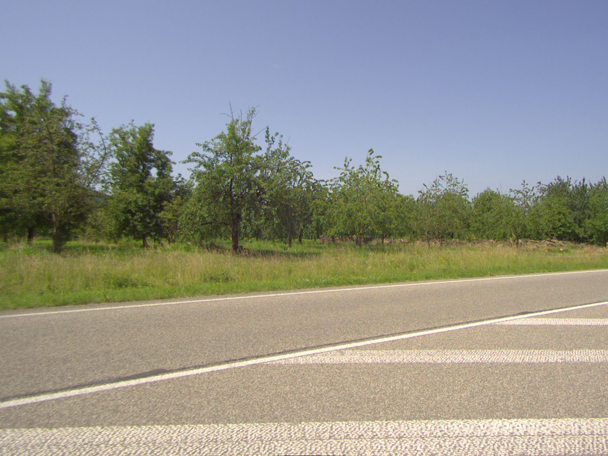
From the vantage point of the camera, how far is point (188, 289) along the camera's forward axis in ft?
28.7

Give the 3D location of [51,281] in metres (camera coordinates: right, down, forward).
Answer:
(-6.29, 1.27, 9.46)

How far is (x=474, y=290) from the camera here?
9.40 metres

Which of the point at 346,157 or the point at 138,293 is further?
the point at 346,157

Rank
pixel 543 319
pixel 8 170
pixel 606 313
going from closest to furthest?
1. pixel 543 319
2. pixel 606 313
3. pixel 8 170

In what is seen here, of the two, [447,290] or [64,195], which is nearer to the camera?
[447,290]

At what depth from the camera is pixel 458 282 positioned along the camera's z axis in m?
11.0

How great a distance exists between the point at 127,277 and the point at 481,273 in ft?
38.4

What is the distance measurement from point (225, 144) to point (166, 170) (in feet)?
32.3

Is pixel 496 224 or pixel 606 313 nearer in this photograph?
pixel 606 313

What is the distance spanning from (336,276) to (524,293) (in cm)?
490

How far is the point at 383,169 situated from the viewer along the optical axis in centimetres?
2595

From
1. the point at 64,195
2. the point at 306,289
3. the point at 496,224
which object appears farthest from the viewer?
the point at 496,224

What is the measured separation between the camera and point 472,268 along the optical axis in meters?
13.9

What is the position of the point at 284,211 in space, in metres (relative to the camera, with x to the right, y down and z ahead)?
(-1.02, -0.81, 19.32)

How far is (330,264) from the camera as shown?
1340cm

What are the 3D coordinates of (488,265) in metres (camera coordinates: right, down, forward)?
(7.71, 1.51, 15.43)

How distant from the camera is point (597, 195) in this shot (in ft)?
152

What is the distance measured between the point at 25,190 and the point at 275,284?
12111 mm

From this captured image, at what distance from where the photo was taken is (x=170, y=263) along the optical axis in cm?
1146

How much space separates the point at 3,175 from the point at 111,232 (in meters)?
10.2

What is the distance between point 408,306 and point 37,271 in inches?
355

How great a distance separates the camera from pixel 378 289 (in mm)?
9348
